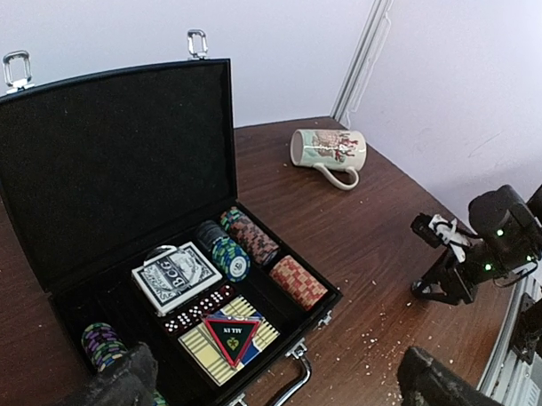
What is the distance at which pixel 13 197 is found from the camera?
21.4 cm

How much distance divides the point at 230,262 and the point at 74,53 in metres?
0.40

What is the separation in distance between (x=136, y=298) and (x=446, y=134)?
0.77 m

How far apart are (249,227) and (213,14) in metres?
0.39

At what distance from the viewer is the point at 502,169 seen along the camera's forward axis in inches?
22.81

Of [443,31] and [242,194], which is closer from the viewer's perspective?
[242,194]

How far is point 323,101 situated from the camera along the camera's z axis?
84.0cm

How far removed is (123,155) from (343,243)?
0.36 m

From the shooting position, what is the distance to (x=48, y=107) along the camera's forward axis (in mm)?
220

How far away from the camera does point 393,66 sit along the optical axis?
2.435 feet

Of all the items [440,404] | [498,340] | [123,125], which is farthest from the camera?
[498,340]

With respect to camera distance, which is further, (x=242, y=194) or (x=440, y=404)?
(x=242, y=194)

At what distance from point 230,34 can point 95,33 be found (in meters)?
0.26

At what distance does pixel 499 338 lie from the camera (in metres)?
0.40

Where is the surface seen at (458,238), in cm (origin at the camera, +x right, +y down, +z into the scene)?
(27.4, 5.0, 37.5)

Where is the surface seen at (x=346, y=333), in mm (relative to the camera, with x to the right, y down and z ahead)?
(98, 170, 357)

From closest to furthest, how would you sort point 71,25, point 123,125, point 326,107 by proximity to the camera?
point 123,125 < point 71,25 < point 326,107

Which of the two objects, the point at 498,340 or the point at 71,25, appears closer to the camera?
the point at 71,25

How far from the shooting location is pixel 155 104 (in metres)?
0.31

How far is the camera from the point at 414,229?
0.40 metres

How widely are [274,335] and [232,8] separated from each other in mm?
544

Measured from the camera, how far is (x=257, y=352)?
0.29 metres

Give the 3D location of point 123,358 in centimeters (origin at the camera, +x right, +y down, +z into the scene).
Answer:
(-4.7, 4.9, 7.8)
